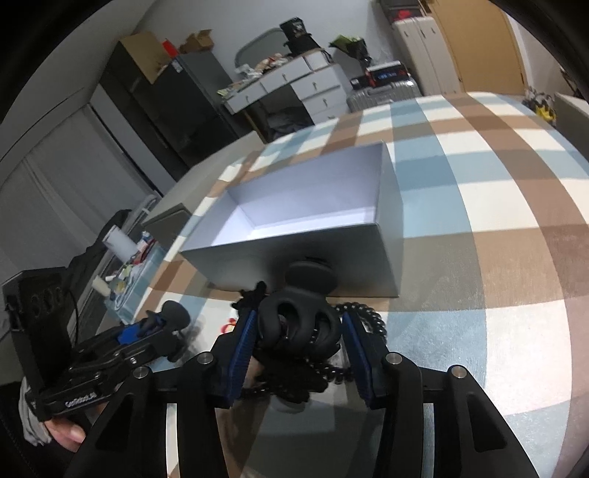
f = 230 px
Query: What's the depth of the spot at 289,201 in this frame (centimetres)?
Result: It's roughly 23.2 centimetres from the lens.
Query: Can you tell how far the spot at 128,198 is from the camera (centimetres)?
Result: Looks like 249.9 centimetres.
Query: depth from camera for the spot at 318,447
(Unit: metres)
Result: I'd estimate 0.094 metres.
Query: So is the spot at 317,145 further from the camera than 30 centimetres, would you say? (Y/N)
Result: Y
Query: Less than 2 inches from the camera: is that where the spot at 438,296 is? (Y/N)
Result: N
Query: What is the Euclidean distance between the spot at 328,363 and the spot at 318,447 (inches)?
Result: Roughly 2.1 inches.
